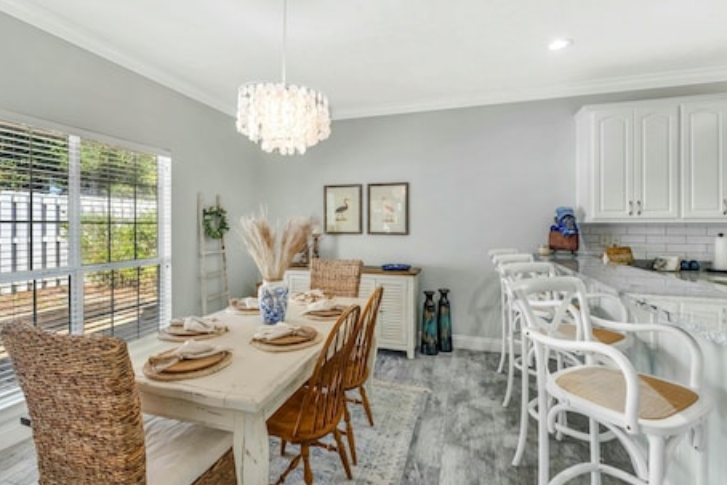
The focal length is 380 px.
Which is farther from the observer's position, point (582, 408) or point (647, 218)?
point (647, 218)

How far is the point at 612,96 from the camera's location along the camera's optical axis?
3.57 metres

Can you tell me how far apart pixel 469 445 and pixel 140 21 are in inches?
133

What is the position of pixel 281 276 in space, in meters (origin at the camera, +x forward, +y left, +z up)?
(2.10, 0.47, -0.18)

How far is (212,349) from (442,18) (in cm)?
236

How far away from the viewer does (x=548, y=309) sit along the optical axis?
2.20 metres

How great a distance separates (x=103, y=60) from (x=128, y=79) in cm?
23

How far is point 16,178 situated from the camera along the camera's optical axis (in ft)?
7.22

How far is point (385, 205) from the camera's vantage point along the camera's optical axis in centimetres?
426

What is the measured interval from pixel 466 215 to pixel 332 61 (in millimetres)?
2054

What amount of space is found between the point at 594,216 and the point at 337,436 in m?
2.93

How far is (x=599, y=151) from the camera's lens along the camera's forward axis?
3.40 metres

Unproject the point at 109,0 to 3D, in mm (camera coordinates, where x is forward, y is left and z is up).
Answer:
(2105, 1505, 1433)

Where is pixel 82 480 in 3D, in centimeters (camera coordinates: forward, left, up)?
(112, 84, -70)

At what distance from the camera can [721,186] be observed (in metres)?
3.18

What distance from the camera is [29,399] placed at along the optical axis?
116cm

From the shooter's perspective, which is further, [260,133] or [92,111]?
[92,111]

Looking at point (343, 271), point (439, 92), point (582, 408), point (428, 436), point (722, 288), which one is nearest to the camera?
point (582, 408)

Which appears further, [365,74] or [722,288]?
[365,74]

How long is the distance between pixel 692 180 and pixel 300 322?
3.41 m

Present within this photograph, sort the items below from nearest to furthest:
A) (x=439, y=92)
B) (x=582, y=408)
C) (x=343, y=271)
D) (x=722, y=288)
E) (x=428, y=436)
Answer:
(x=582, y=408) < (x=722, y=288) < (x=428, y=436) < (x=343, y=271) < (x=439, y=92)

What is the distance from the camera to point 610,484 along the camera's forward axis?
6.75ft

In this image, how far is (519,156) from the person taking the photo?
3.84 meters
